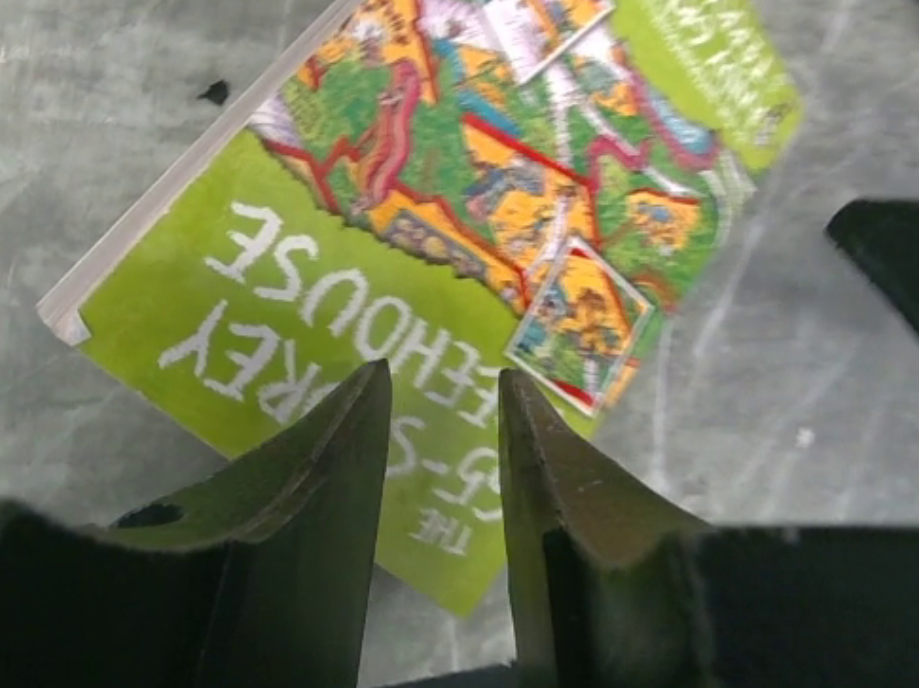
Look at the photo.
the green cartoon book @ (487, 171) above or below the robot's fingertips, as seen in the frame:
above
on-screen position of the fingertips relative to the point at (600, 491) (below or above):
above
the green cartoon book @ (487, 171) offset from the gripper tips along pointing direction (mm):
60
